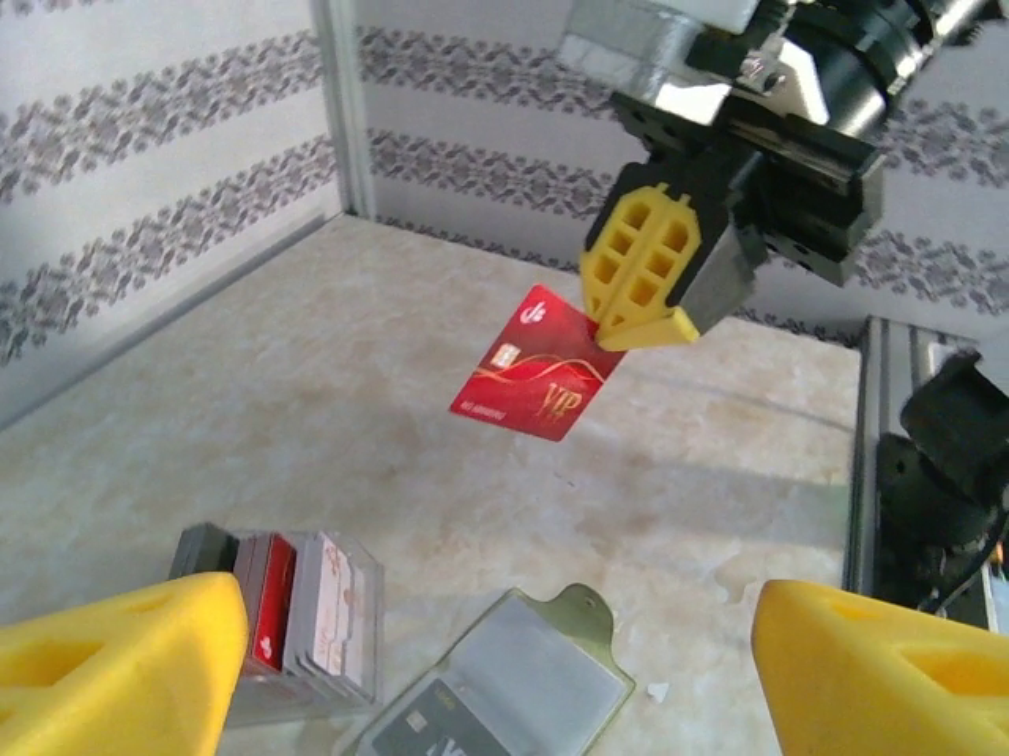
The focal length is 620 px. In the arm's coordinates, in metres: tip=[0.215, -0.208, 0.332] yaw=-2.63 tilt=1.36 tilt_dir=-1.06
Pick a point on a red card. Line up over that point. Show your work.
Red card: pixel (532, 366)
Spot straight below the gripper: below the image
Error right in the image ≈ 0.013 m
Error up in the image ≈ 0.131 m
Image right, in the arm's axes = (cos(yaw), sin(yaw)) = (cos(-2.63), sin(-2.63)) = (-0.872, -0.490)
Image up, in the arm's axes = (-sin(yaw), cos(yaw)) = (0.490, -0.872)
Move = error right × image right + error up × image up = 0.013 × (-0.872, -0.490) + 0.131 × (0.490, -0.872) = (0.053, -0.121) m
New position = tip + move = (0.215, -0.208) + (0.053, -0.121) = (0.268, -0.329) m
Length of the move = √(0.053² + (-0.121)²) = 0.132 m
Lined up before the move (within 0.02 m)? 0.132 ≥ 0.02, so no
